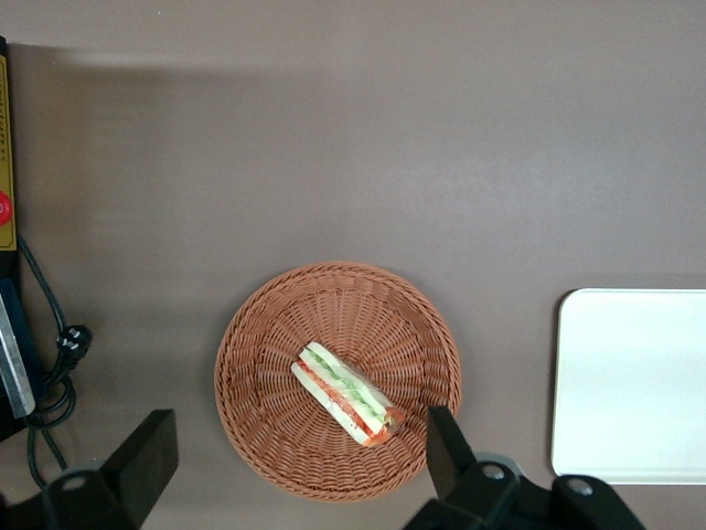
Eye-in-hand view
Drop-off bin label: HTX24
Is the spot at pixel (x=532, y=428) at less than 100 cm from the camera? Yes.
How much is the distance from the spot at pixel (x=263, y=191) to the spot at pixel (x=631, y=325)? Around 51.2 cm.
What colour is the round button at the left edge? The round button is red.
From the camera, how far is the spot at pixel (x=248, y=330)? Around 51.8 cm.
Pick the nearer of the spot at pixel (x=138, y=462) and the basket at (x=265, y=331). The spot at pixel (x=138, y=462).
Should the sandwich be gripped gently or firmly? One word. Gently
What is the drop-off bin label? The drop-off bin label is HTX24.
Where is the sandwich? In the wicker basket
